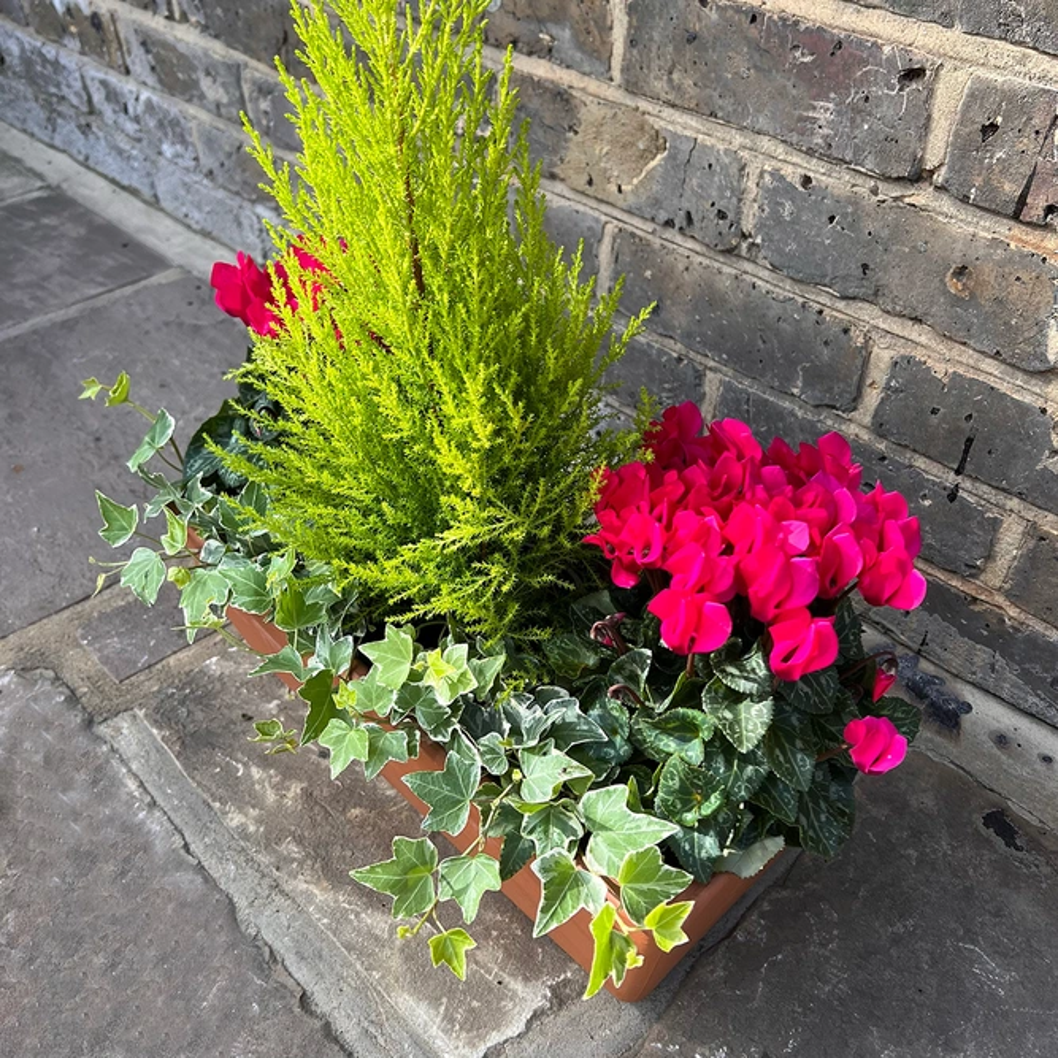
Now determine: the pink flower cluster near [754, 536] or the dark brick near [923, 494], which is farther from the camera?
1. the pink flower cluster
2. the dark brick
2
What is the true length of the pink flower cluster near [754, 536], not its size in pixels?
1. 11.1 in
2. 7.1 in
2
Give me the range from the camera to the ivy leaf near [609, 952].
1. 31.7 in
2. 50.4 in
1
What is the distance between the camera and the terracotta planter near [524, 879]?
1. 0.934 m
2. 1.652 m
1
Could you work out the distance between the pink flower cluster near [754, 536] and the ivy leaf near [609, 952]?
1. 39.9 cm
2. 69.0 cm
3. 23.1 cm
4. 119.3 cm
3
